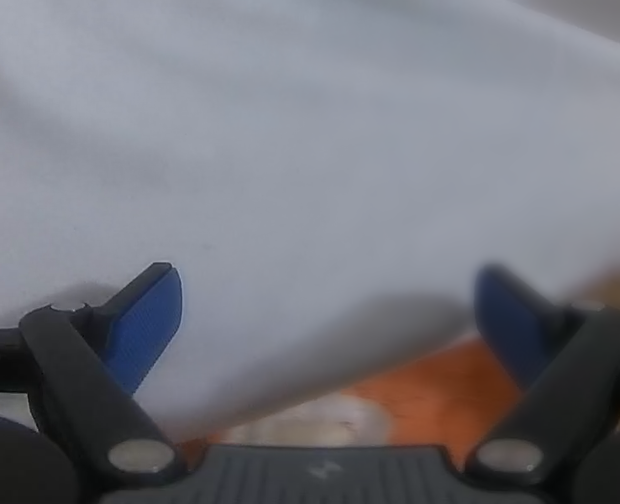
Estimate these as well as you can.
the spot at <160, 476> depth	6.4 cm
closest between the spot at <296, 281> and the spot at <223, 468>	The spot at <223, 468>
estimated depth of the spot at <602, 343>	8.7 cm
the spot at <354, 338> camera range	17.5 cm
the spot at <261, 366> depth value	16.9 cm
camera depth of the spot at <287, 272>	18.0 cm
